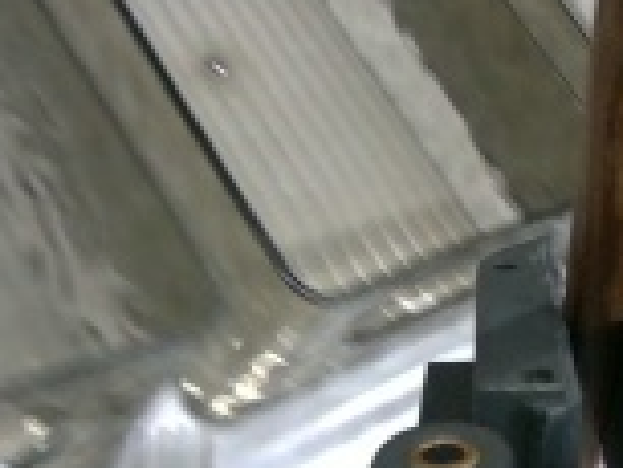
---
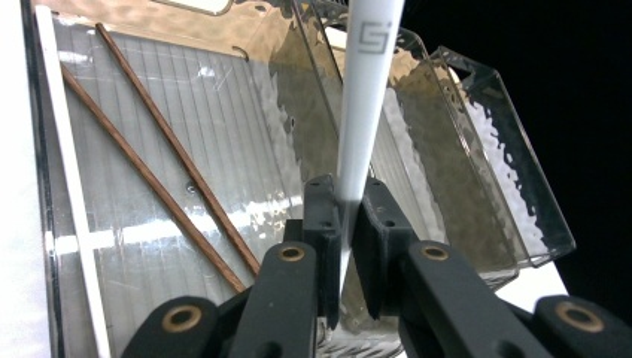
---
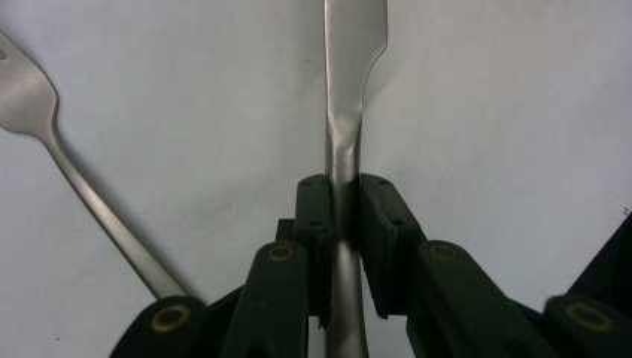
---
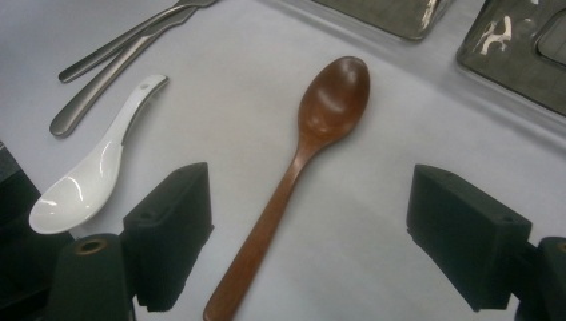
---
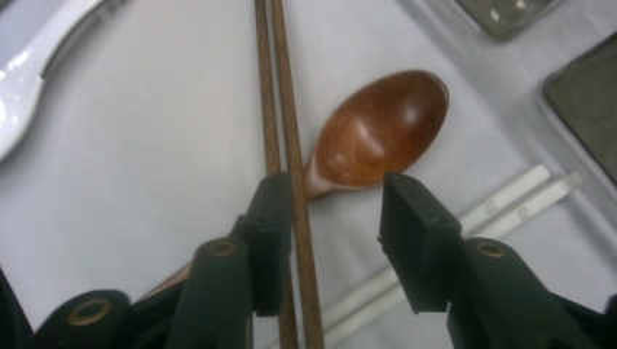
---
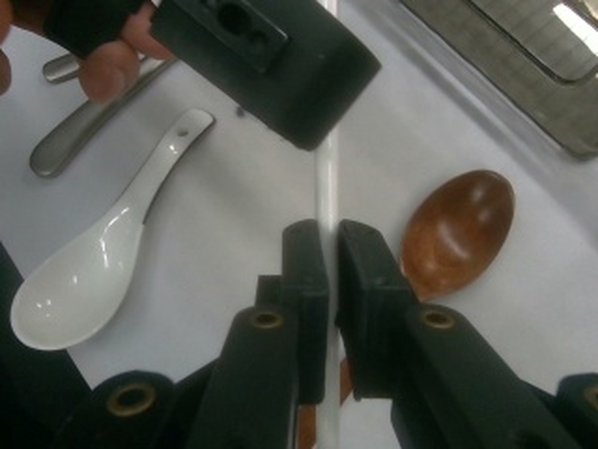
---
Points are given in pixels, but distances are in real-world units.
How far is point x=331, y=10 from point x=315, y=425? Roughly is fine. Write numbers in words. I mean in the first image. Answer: Twenty centimetres
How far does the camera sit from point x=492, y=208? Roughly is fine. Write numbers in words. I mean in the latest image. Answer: Nineteen centimetres
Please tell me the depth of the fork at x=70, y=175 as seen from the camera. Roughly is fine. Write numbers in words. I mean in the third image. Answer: Twelve centimetres
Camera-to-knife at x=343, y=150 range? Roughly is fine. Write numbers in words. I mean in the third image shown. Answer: Nine centimetres
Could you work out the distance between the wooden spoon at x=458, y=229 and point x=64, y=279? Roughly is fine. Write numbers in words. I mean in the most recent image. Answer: Eighteen centimetres
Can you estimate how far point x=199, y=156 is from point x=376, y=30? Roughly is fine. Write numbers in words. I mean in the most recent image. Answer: Twelve centimetres
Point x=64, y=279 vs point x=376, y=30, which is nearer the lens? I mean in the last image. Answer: Point x=64, y=279
